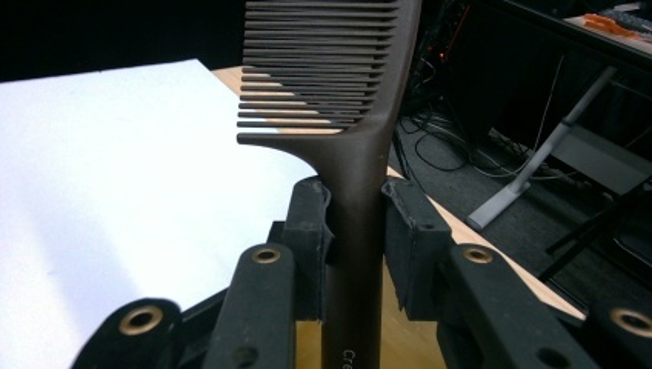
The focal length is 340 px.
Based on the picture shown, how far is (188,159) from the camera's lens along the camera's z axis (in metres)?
0.314

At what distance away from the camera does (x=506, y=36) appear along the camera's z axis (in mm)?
1260

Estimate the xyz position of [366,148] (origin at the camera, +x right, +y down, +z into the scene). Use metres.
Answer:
(0.011, -0.010, 0.093)

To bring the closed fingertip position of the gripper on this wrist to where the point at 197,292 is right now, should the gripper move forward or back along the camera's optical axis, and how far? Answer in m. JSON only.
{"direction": "forward", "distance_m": 0.110}

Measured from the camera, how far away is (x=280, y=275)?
63 millimetres

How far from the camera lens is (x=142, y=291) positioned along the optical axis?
0.708 ft

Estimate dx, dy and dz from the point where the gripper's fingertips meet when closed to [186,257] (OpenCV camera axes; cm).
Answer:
(-10.9, 4.6, 12.8)

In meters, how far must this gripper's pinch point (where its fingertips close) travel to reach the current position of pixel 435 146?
1.664

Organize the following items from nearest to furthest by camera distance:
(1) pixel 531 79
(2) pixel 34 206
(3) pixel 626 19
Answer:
(2) pixel 34 206
(3) pixel 626 19
(1) pixel 531 79

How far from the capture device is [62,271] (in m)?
0.214

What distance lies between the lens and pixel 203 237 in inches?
10.06

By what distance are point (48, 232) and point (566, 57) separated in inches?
64.16

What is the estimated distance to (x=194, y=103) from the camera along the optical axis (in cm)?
38.0

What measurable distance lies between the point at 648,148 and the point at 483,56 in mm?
668

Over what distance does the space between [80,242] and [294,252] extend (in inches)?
9.00

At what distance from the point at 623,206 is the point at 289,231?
1052mm

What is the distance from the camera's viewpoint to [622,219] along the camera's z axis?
0.793 meters

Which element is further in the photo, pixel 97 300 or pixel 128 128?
pixel 128 128

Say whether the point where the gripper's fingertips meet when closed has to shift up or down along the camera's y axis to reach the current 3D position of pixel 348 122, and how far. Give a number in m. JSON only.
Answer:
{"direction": "up", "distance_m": 0.024}

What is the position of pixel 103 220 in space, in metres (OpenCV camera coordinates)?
(-0.165, 0.027, 0.247)

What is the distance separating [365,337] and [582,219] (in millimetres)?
1775

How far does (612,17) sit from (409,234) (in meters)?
1.240

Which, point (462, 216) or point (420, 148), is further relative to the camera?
point (420, 148)

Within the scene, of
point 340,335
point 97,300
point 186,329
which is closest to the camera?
point 186,329

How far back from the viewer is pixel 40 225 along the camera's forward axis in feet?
0.768

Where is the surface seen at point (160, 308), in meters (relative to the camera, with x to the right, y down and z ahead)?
(-0.030, 0.023, 0.061)

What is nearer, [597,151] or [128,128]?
[128,128]
